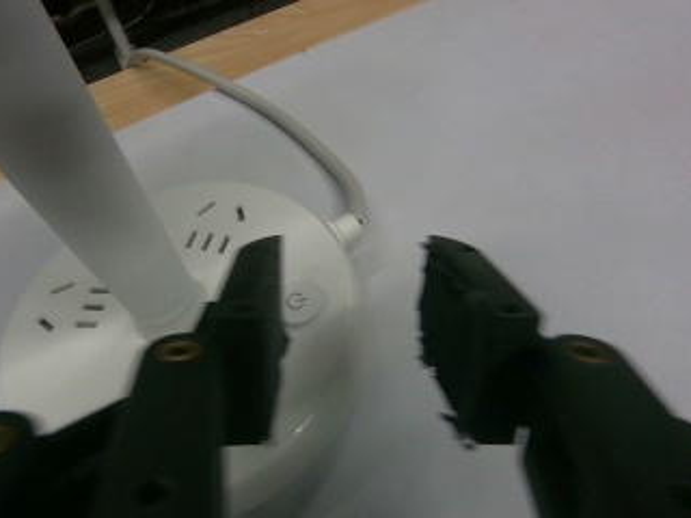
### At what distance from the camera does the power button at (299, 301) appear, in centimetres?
Approximately 14.4 centimetres.

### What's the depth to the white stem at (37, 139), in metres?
Depth: 0.081 metres.

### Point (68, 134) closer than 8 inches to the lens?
yep

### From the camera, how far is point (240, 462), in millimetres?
Estimated at 121 millimetres.

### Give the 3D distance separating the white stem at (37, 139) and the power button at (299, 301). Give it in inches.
My estimate is 3.3 inches.

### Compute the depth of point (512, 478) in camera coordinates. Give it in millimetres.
140 millimetres from the camera.

